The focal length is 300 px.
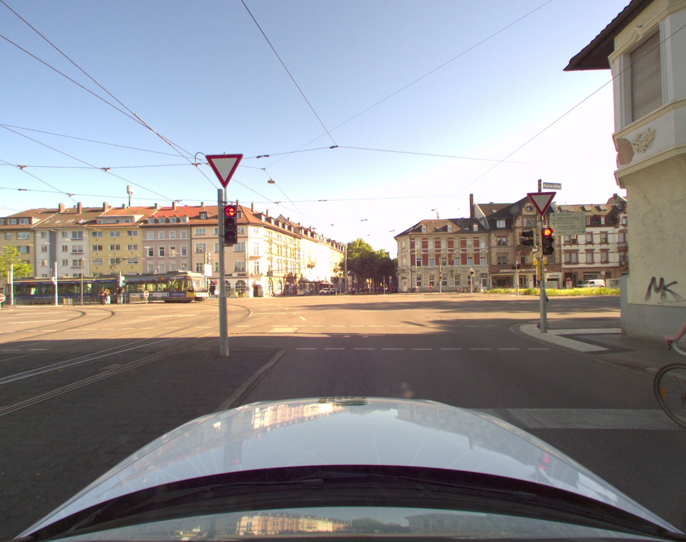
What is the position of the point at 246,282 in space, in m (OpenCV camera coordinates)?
(-18.83, 2.17, 57.55)

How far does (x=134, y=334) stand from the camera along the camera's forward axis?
941cm

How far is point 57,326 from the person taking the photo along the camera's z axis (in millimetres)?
12114

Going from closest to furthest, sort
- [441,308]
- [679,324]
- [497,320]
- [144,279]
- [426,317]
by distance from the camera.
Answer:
[679,324] < [497,320] < [426,317] < [441,308] < [144,279]

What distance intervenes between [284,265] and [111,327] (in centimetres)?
5726

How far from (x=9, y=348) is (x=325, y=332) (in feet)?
27.0

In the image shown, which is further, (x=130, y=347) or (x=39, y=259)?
(x=39, y=259)

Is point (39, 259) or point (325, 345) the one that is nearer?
point (325, 345)

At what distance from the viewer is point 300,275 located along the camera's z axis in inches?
2972

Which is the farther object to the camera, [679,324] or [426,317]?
[426,317]

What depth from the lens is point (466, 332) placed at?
9.27 meters

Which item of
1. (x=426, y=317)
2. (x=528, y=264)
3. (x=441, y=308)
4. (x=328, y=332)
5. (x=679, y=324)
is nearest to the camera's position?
(x=679, y=324)

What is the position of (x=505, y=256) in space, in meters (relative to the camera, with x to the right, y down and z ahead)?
(31.35, -2.81, 57.96)

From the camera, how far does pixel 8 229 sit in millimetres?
57586

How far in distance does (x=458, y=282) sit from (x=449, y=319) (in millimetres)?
49141

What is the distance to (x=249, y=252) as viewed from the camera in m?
57.9

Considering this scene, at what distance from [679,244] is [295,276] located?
6915 centimetres

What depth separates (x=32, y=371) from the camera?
5092mm

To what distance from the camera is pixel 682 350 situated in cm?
303

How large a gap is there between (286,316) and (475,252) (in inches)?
2066

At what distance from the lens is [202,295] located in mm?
31142

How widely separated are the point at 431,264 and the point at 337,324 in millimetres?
50758

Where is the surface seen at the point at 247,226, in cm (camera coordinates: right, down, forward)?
(-1875, -853, 5822)
